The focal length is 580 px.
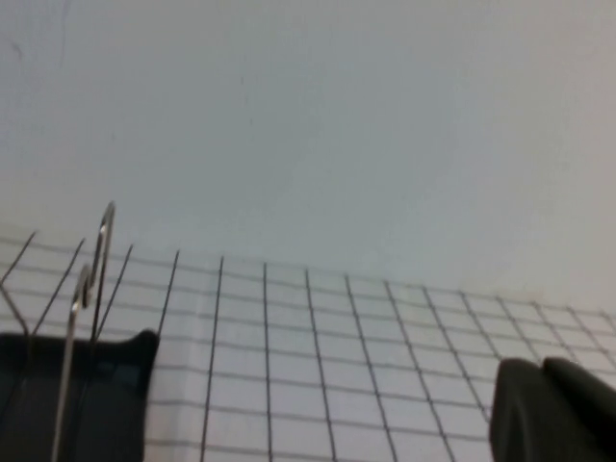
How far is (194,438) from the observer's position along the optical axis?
0.426 metres

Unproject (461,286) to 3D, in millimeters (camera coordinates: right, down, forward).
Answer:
(188, 52, 710)

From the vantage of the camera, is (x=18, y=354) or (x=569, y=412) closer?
(x=569, y=412)

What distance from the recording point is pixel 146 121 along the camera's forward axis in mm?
571

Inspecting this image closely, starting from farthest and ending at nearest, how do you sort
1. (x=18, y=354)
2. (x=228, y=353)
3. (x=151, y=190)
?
(x=151, y=190) → (x=228, y=353) → (x=18, y=354)

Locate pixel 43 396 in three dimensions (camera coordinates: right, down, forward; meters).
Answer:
(-0.191, 0.112, 0.430)

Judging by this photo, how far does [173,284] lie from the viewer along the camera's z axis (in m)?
0.590

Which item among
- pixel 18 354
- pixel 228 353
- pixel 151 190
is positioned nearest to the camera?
pixel 18 354

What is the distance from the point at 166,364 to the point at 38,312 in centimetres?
12.4

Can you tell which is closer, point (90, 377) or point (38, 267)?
point (90, 377)

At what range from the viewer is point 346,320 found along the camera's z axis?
0.602 meters

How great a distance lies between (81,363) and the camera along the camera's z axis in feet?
1.525

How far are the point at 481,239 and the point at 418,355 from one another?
17.9 cm

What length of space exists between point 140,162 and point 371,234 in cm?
26.0

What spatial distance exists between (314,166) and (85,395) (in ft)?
1.021

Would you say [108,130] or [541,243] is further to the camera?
[541,243]

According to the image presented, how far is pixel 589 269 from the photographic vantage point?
714 mm

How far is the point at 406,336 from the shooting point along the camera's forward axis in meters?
0.600

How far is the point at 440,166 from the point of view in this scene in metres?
0.623

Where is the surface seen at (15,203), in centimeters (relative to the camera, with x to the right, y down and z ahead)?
(-29.7, -4.1, 60.3)

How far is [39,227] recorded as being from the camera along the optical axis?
618 mm

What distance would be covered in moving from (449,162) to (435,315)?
0.169 meters

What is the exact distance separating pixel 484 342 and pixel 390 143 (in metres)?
0.234
